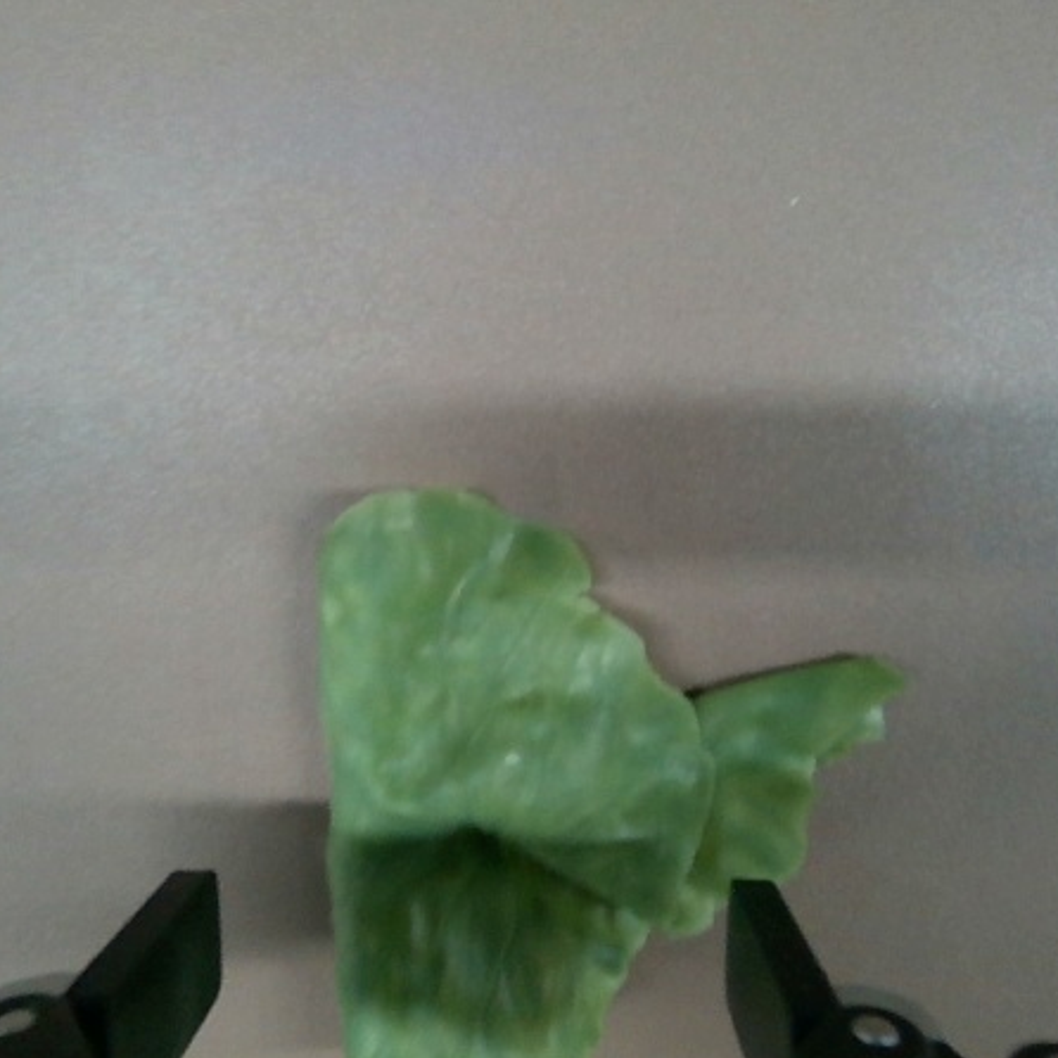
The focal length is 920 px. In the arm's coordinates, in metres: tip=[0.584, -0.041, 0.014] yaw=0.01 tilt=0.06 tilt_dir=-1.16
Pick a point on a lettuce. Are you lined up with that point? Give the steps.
Lettuce: at (489, 786)
Going straight down, the gripper lands at: (474, 927)
Error right in the picture ≈ 0.003 m
Error up in the picture ≈ 0.027 m
Picture right, in the arm's axes = (cos(yaw), sin(yaw)) = (cos(0.01), sin(0.01)) = (1.000, 0.010)
Picture up, in the arm's axes = (-sin(yaw), cos(yaw)) = (-0.010, 1.000)
Move = error right × picture right + error up × picture up = 0.003 × (1.000, 0.010) + 0.027 × (-0.010, 1.000) = (0.003, 0.027) m
Goal = tip + move = (0.584, -0.041) + (0.003, 0.027) = (0.587, -0.014) m
Length of the move = √(0.003² + 0.027²) = 0.027 m
Lined up (within 0.02 m)? 0.027 ≥ 0.02, so no
